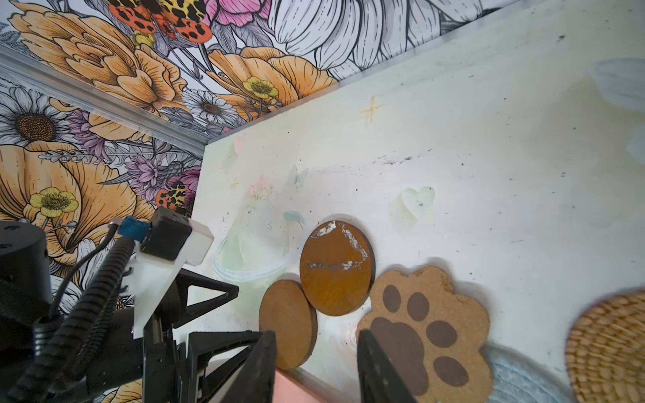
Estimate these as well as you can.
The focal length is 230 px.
Prompt: In the approach direction, what's the distance between the fingertips and the tan coaster at pixel (287, 314), in cm? Roughly is fine. Just the number.
Response: 16

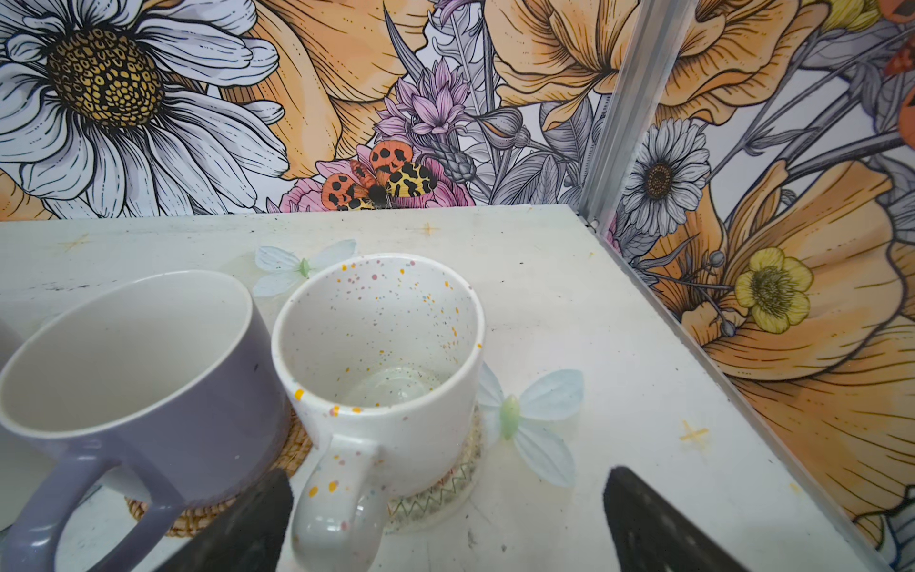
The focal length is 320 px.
Prompt: In the approach direction, what's the distance between the fingertips and the speckled white cup, in cm? Roughly is fine. Just the number.
Response: 11

